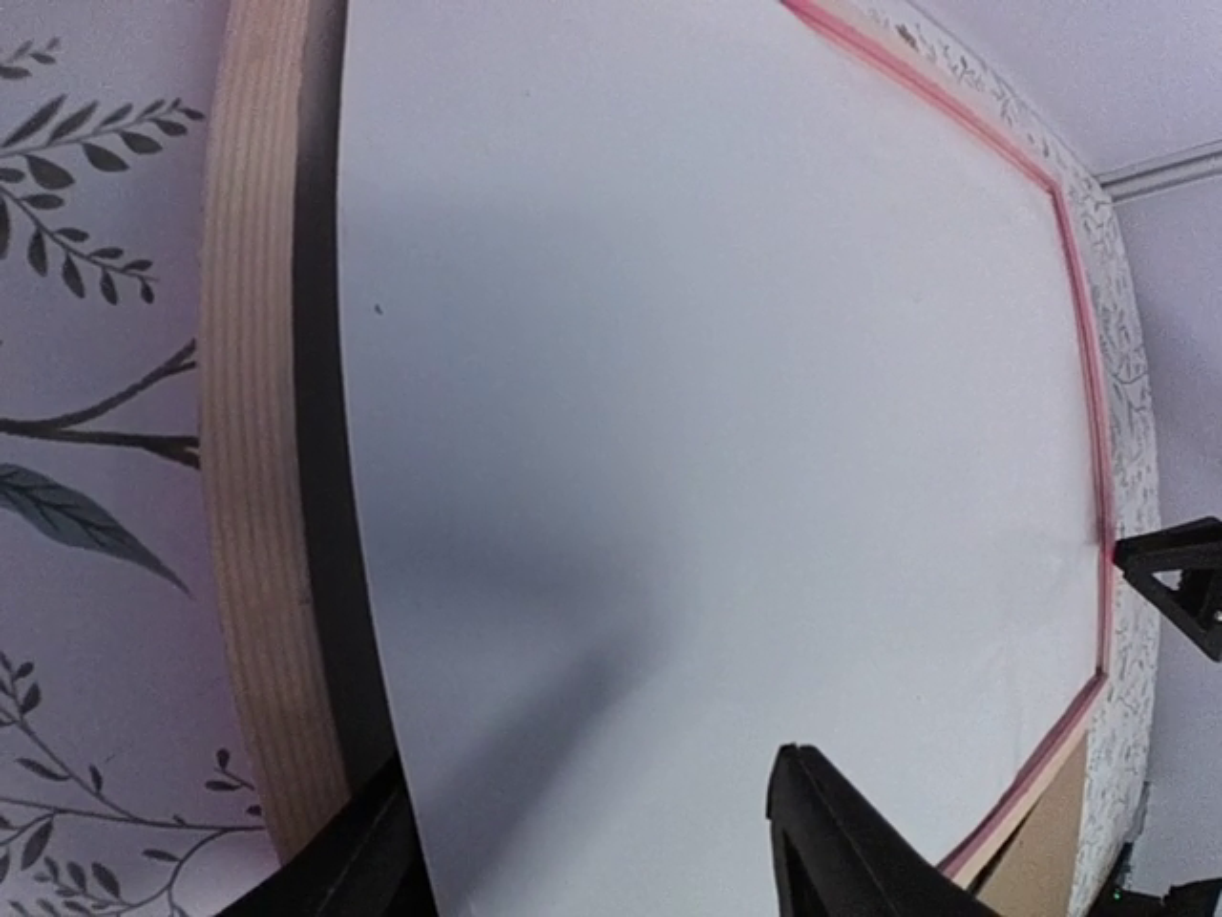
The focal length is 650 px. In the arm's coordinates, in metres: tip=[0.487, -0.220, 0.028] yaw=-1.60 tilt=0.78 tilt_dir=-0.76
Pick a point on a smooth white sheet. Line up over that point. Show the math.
Smooth white sheet: pixel (718, 430)
Going straight down, the gripper lands at: (546, 743)
Gap right in the image ≈ 0.043 m
Gap up in the image ≈ 0.060 m
Image right, in the arm's axes = (cos(yaw), sin(yaw)) = (cos(-1.60), sin(-1.60)) = (-0.029, -1.000)
Image up, in the arm's axes = (-sin(yaw), cos(yaw)) = (1.000, -0.029)
Move = gap right * image right + gap up * image up = 0.043 * (-0.029, -1.000) + 0.060 * (1.000, -0.029) = (0.059, -0.045) m
Goal = tip + move = (0.487, -0.220) + (0.059, -0.045) = (0.546, -0.265) m
Length of the move = sqrt(0.059^2 + (-0.045)^2) = 0.074 m
Lined up before the move (within 0.02 m)? 0.074 >= 0.02, so no
